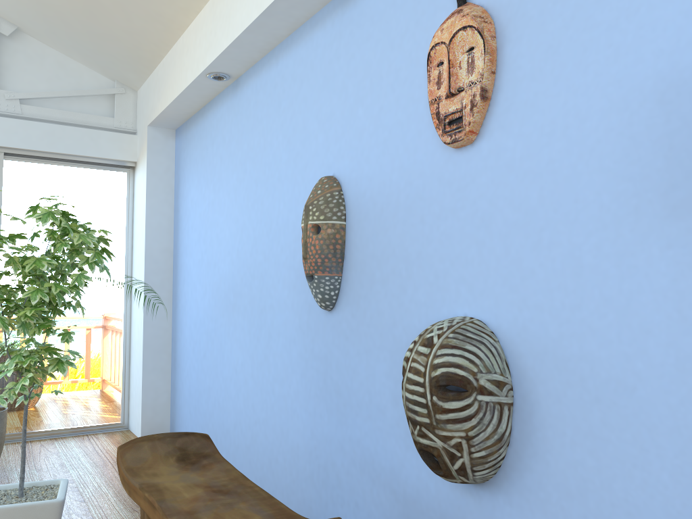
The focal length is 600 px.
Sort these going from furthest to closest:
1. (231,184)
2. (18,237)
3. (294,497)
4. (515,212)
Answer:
(231,184) → (294,497) → (18,237) → (515,212)

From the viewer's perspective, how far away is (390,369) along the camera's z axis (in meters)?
2.02

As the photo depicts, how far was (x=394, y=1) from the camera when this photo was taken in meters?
2.07

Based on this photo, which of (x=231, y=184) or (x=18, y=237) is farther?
(x=231, y=184)

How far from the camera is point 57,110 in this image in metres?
4.28

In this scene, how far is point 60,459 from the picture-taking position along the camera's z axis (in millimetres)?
3651

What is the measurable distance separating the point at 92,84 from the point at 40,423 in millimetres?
2477

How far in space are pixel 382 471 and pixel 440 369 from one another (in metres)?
0.66

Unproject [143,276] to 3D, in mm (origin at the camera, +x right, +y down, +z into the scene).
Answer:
(-1426, 117, 4221)

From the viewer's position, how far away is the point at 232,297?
10.8 ft

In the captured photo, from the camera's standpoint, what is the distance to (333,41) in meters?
2.42

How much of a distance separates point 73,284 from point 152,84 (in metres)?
2.24

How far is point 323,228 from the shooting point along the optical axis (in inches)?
90.0

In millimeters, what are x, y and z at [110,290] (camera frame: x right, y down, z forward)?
(-1761, 235, 4481)

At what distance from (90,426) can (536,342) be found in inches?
150

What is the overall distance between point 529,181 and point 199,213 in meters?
2.69

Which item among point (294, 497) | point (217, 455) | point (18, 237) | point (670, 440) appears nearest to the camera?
point (670, 440)

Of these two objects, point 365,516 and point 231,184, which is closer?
point 365,516

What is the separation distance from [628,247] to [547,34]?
1.92 ft

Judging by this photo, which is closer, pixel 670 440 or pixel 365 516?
pixel 670 440

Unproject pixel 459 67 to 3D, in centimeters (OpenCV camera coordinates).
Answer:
(32, -55, 170)

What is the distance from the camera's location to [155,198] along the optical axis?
14.0ft

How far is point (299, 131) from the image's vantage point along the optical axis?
2.66 metres
